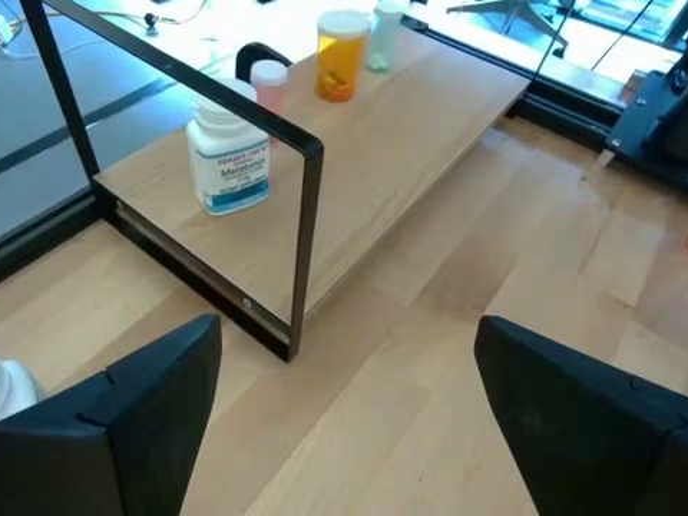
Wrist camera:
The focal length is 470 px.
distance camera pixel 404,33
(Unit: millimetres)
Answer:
550 mm
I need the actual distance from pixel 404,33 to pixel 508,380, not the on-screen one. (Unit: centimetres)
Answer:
54.0 cm
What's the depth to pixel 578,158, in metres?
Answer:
0.511 m
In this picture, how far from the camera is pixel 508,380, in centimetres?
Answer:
9.4 cm
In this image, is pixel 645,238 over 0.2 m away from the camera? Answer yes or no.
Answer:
Yes
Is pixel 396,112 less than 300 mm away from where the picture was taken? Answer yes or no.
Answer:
No
